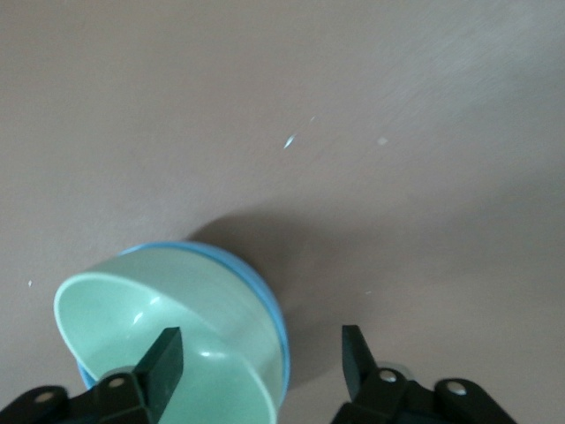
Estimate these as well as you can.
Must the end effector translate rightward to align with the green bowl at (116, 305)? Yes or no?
No
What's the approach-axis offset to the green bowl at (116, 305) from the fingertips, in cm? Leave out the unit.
4.7
